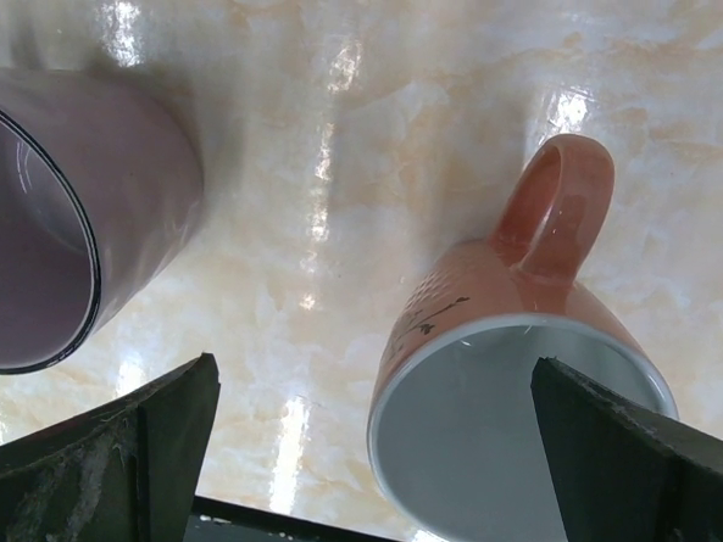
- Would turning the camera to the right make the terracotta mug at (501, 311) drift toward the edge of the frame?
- No
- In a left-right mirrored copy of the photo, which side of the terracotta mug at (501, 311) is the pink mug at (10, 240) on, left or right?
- Right
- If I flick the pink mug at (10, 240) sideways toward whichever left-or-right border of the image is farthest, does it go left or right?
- Right
